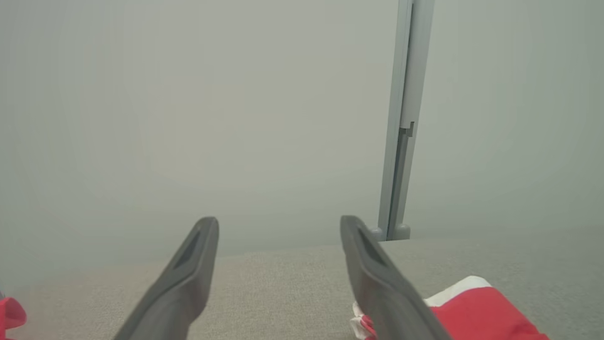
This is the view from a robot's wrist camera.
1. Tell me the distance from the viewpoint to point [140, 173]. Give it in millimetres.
About 655 mm.
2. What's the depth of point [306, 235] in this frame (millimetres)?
771 mm from the camera.
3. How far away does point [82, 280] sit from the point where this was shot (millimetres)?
397 mm or so.
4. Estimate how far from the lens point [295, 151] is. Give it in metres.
The camera is 0.707 m from point [295, 151].
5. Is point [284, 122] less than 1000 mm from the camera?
Yes
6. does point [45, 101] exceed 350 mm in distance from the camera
Yes
